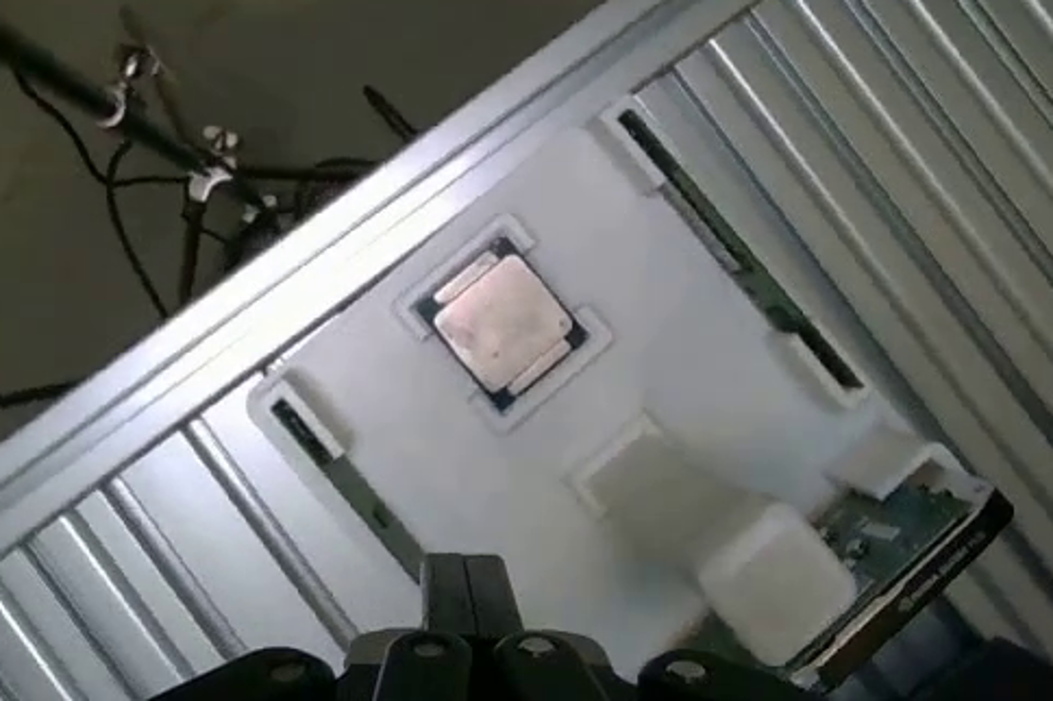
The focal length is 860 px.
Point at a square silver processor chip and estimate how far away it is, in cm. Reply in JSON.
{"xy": [501, 323], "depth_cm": 32.4}
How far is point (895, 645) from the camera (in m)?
0.341
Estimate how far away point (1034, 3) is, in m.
0.356
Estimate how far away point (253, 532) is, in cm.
34.0
